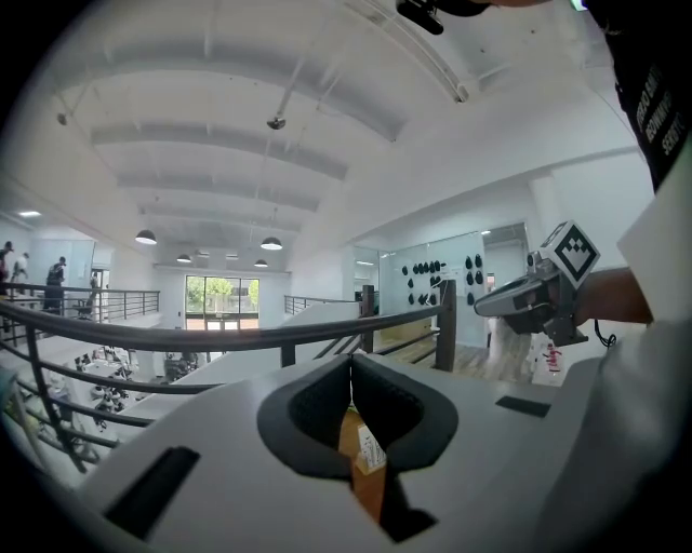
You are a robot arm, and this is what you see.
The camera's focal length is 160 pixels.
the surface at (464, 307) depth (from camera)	3.01 metres.
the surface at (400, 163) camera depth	2.09 metres.
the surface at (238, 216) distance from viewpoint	4.35 metres.
